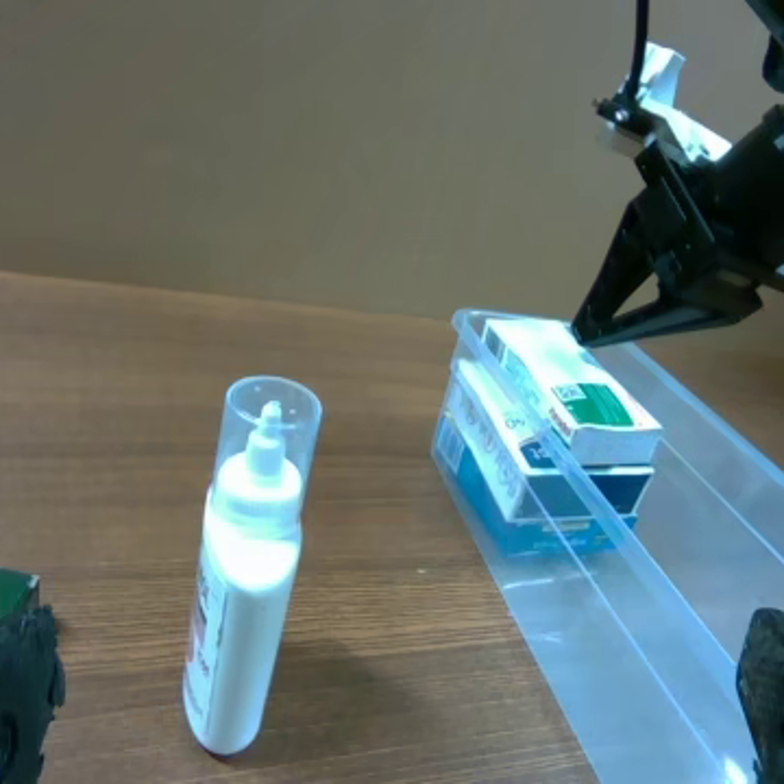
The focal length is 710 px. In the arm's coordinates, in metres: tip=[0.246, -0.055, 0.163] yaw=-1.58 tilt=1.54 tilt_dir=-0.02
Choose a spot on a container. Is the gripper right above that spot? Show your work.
Container: pixel (632, 613)
Where the gripper would land: below the image
Error right in the image ≈ 0.117 m
Error up in the image ≈ 0.132 m
Image right, in the arm's axes = (cos(yaw), sin(yaw)) = (cos(-1.58), sin(-1.58)) = (-0.009, -1.000)
Image up, in the arm's axes = (-sin(yaw), cos(yaw)) = (1.000, -0.009)
Move = error right * image right + error up * image up = 0.117 * (-0.009, -1.000) + 0.132 * (1.000, -0.009) = (0.131, -0.118) m
Target = tip + move = (0.246, -0.055) + (0.131, -0.118) = (0.377, -0.173) m
Distance to move = sqrt(0.131^2 + (-0.118)^2) = 0.176 m
Lined up (within 0.02 m)? 0.176 >= 0.02, so no
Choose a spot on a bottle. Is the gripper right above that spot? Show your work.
Bottle: pixel (251, 545)
Where the gripper would land: below the image
Error right in the image ≈ -0.028 m
Error up in the image ≈ 0.100 m
Image right, in the arm's axes = (cos(yaw), sin(yaw)) = (cos(-1.58), sin(-1.58)) = (-0.009, -1.000)
Image up, in the arm's axes = (-sin(yaw), cos(yaw)) = (1.000, -0.009)
Move = error right * image right + error up * image up = -0.028 * (-0.009, -1.000) + 0.100 * (1.000, -0.009) = (0.100, 0.027) m
Target = tip + move = (0.246, -0.055) + (0.100, 0.027) = (0.346, -0.028) m
Distance to move = sqrt(0.100^2 + 0.027^2) = 0.104 m
Lined up (within 0.02 m)? 0.104 >= 0.02, so no
